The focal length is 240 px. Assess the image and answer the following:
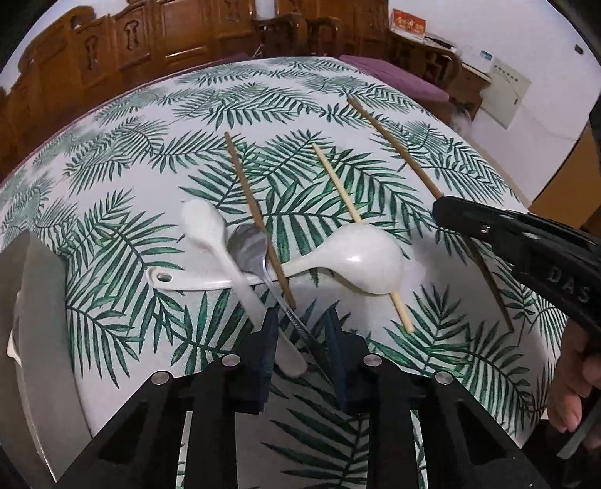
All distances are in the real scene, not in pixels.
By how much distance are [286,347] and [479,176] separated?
0.320m

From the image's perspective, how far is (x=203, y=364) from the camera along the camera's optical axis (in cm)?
11.6

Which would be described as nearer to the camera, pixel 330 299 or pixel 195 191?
pixel 330 299

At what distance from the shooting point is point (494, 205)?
217mm

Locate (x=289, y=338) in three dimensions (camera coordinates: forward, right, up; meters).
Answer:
(0.130, -0.006, -0.054)

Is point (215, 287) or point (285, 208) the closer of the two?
point (215, 287)

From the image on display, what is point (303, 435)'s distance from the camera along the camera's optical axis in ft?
0.322

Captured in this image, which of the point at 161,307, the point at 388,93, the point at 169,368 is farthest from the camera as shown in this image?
the point at 388,93

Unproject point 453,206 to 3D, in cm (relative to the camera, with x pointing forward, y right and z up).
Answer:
(11.5, 8.8, 2.3)

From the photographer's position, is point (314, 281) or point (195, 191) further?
point (195, 191)

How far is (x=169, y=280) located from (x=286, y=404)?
10.4 centimetres

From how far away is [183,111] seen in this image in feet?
0.918

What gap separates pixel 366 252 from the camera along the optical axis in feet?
0.463

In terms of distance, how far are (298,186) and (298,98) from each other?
20.0cm

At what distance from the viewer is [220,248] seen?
14.4cm

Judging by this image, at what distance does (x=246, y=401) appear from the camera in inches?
2.34

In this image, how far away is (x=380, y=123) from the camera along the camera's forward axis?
28.0cm

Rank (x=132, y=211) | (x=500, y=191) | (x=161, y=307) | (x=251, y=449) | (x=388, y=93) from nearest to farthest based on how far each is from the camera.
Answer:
(x=251, y=449) < (x=161, y=307) < (x=132, y=211) < (x=500, y=191) < (x=388, y=93)

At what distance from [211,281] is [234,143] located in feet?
0.512

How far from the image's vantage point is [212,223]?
0.151 m

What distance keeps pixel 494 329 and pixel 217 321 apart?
0.683 ft

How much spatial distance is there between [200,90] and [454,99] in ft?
4.750

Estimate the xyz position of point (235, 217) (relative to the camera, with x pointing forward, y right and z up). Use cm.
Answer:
(17.4, -4.9, 2.0)
